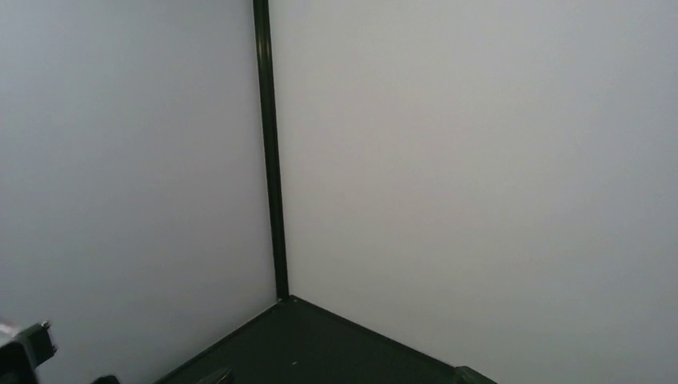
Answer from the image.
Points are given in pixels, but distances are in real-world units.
| the spot at <267, 258> ↔ the spot at <356, 278> distance | 29.7 cm |
| closer to viewer the spot at <615, 127> vs the spot at <408, 104> | The spot at <615, 127> |
| estimated 3D distance, the spot at <408, 104> to the spot at <210, 211> | 53.3 cm |
